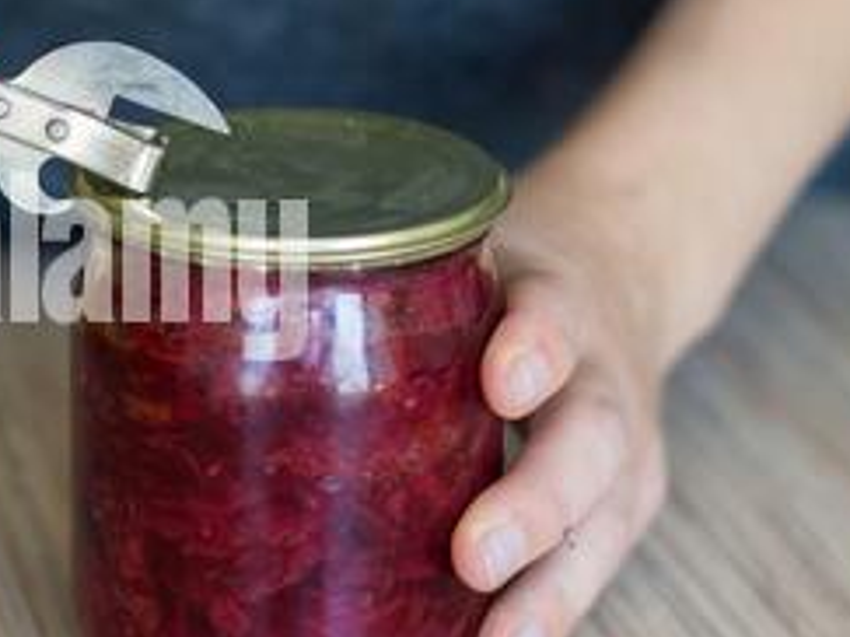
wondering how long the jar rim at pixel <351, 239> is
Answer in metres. 0.083
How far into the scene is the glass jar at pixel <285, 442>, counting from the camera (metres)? 0.725
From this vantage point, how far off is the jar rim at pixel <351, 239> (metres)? 0.706
